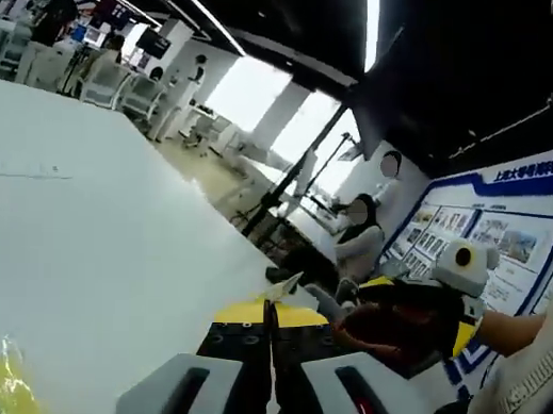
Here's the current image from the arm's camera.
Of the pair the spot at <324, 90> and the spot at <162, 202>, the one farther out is the spot at <324, 90>.
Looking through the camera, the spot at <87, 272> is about twenty-three centimetres away.
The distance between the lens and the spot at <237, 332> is eight centimetres.
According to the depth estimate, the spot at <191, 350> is twenty-five centimetres from the camera.
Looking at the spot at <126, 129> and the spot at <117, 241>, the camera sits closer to the spot at <117, 241>.
